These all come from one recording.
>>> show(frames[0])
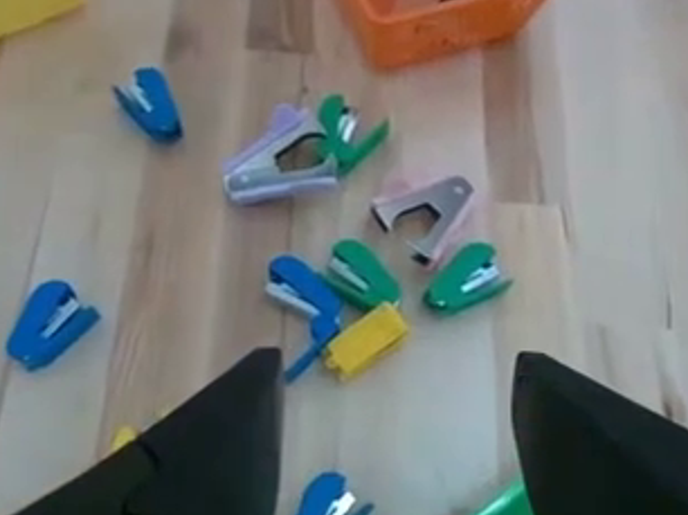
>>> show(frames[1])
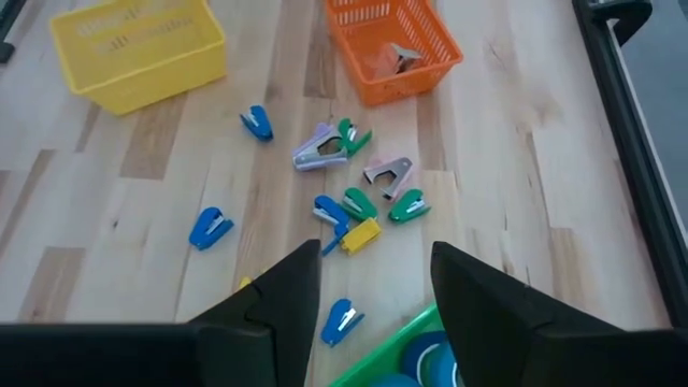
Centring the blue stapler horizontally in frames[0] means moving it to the right.
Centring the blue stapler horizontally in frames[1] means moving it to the right.
